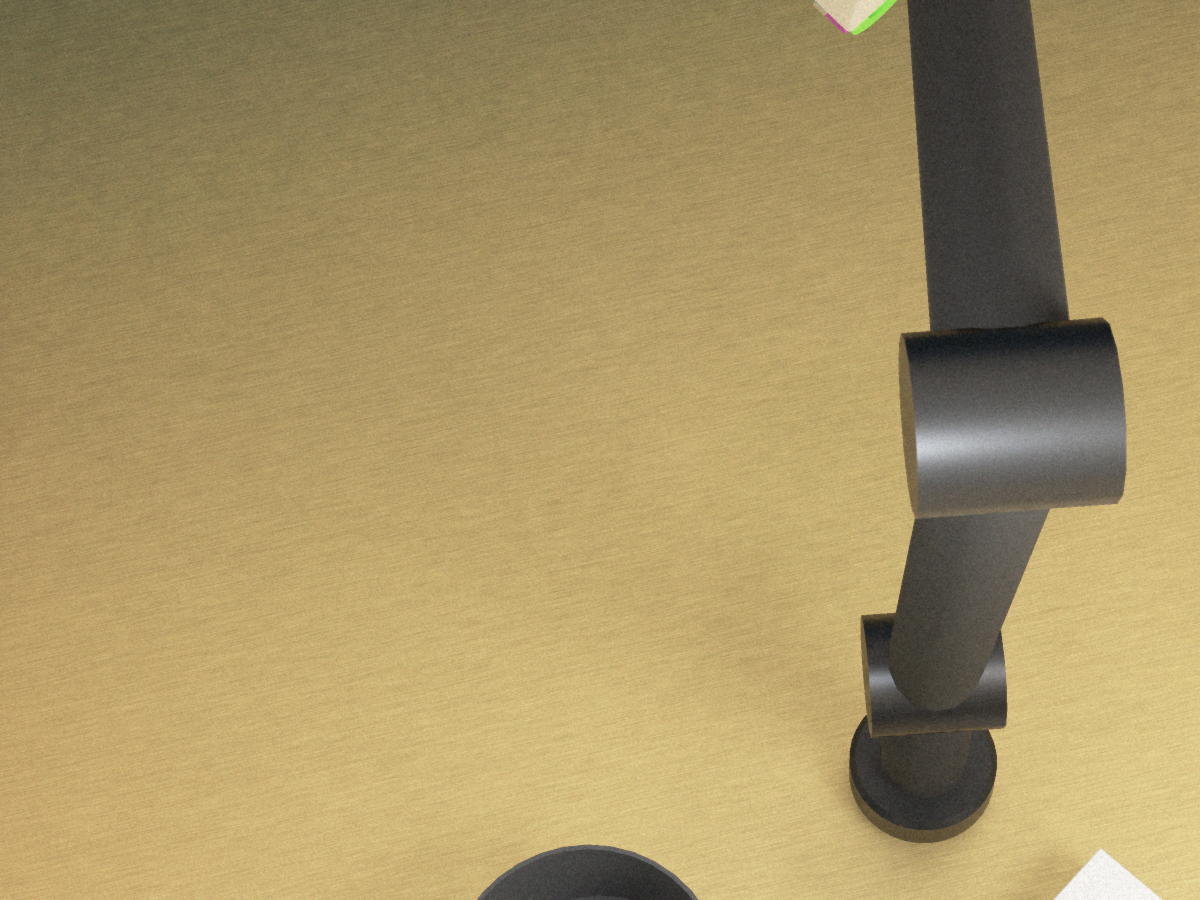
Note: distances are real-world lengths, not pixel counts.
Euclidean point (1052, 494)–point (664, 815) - 0.73 m
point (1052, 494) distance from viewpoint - 0.93 m
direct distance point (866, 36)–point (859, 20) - 0.50 m
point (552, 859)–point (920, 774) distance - 0.24 m
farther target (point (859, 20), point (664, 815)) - point (664, 815)
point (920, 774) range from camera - 1.52 m
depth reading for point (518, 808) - 1.62 m
